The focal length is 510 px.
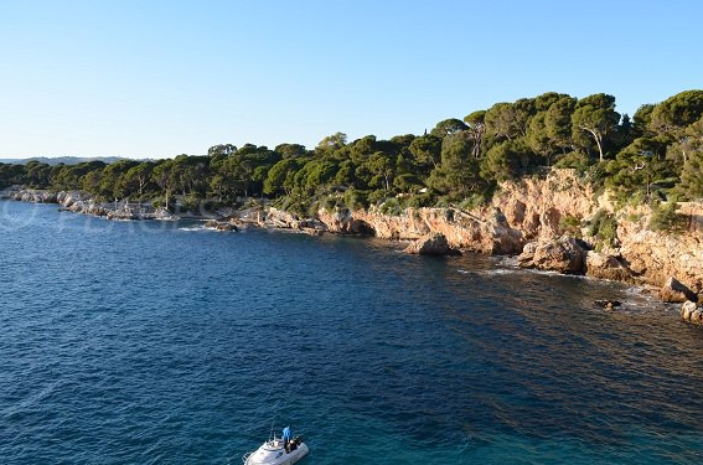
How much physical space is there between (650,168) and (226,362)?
6489cm

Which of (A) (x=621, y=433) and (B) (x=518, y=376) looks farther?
(B) (x=518, y=376)

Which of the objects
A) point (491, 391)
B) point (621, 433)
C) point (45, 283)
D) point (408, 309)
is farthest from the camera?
point (45, 283)

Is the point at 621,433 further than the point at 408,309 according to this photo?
No

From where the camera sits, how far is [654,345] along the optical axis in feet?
147

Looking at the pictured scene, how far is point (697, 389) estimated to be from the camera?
3608 centimetres

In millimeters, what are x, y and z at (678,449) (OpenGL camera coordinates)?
(19107, -12673, -28722)

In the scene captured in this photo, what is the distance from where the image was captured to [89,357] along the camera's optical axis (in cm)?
4250

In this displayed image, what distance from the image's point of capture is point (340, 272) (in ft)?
254

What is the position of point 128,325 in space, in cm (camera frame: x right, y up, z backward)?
(-2216, -928, -5124)

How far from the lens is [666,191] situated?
69013 millimetres

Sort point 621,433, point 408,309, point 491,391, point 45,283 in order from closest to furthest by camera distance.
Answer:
1. point 621,433
2. point 491,391
3. point 408,309
4. point 45,283

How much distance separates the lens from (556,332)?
48.8 meters

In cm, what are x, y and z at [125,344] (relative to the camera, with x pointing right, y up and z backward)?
(-2010, -999, -4595)

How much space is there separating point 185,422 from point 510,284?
159ft

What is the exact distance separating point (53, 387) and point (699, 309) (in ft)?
194

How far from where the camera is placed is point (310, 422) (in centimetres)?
3240

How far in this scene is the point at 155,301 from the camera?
60256mm

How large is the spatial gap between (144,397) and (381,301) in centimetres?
3114

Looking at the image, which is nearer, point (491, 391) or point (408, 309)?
point (491, 391)

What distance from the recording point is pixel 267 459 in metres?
27.0

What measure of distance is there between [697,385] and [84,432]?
42380 mm

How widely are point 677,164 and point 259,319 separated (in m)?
67.1
